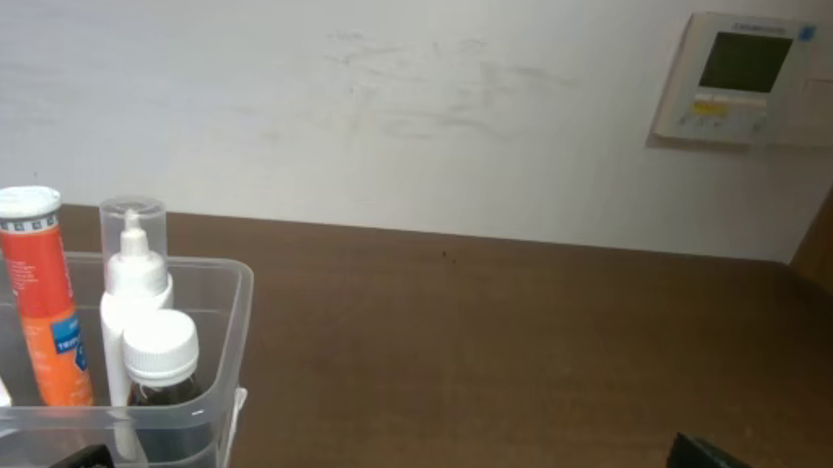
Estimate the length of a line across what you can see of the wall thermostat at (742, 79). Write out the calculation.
Real size ≈ 14.0 cm
Opposite edges: (670, 73), (800, 85)
Apparent size = √((800 − 670)² + (85 − 73)²) = 131 px
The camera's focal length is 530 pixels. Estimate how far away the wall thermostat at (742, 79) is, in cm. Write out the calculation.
Depth = focal length × real size ÷ apparent size = 530 × 14.0 ÷ 131 = 56.6 cm
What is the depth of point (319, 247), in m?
0.565
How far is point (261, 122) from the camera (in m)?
0.569
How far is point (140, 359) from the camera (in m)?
0.212
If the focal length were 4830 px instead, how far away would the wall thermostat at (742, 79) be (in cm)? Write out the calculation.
Depth = focal length × real size ÷ apparent size = 4830 × 14.0 ÷ 131 = 516.2 cm
